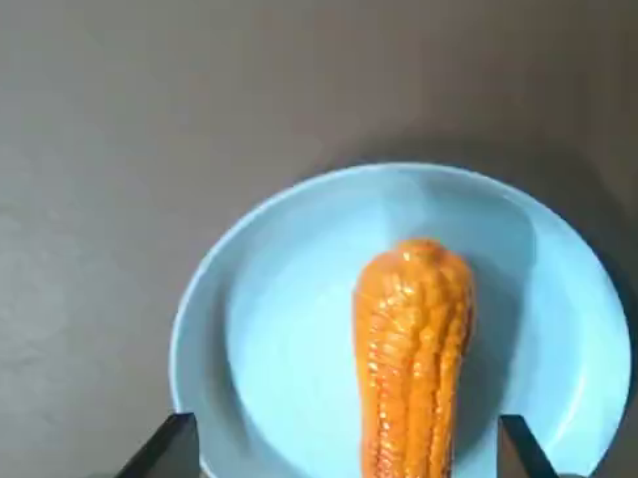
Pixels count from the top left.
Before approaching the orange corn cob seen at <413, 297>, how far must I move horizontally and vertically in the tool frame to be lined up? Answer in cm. You'd move 1.9 cm to the right and 3.6 cm up.
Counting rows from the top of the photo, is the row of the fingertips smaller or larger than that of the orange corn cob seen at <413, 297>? The row number is larger for the fingertips.
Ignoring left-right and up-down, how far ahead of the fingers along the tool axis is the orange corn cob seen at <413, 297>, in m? Estimated 0.010 m.
